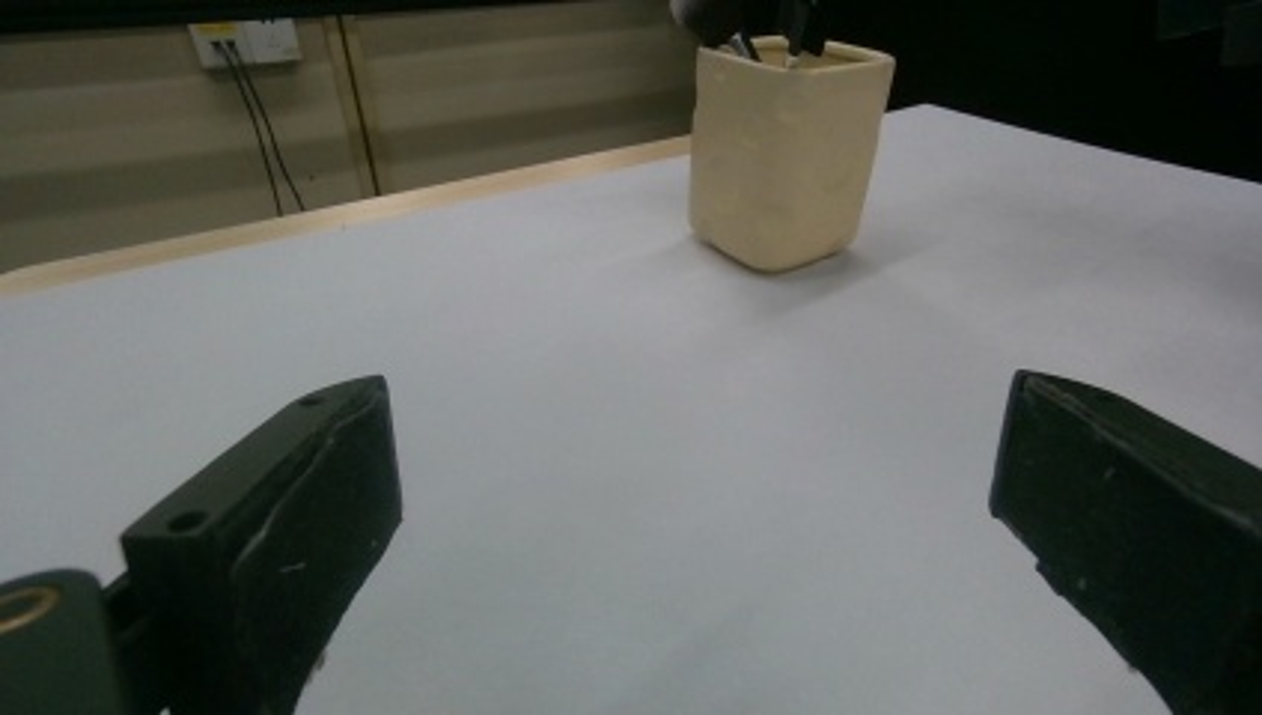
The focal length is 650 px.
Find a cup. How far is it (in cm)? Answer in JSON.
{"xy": [790, 144], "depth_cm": 31.5}
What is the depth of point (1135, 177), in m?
0.506
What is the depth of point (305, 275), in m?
0.356
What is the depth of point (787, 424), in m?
0.260
